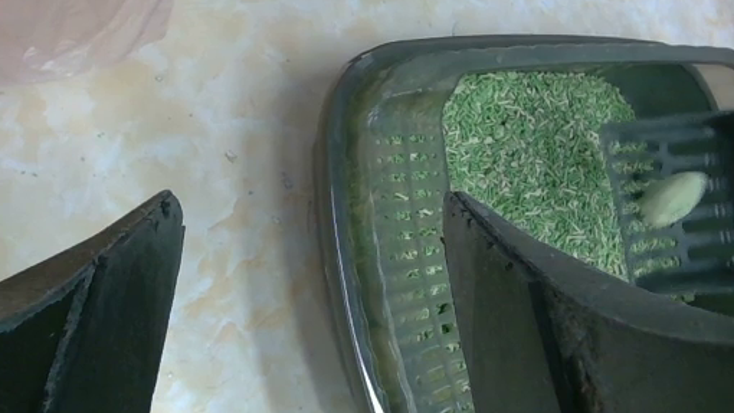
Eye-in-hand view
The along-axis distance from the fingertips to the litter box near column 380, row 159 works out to 98 millimetres.
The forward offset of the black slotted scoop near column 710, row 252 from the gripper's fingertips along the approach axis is 77 millimetres.
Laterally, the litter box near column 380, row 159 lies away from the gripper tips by 35 millimetres to the right.
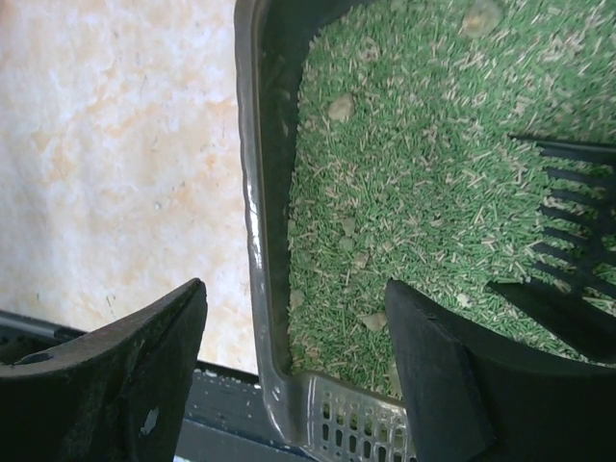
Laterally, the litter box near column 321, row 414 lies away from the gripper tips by 13 millimetres to the right.
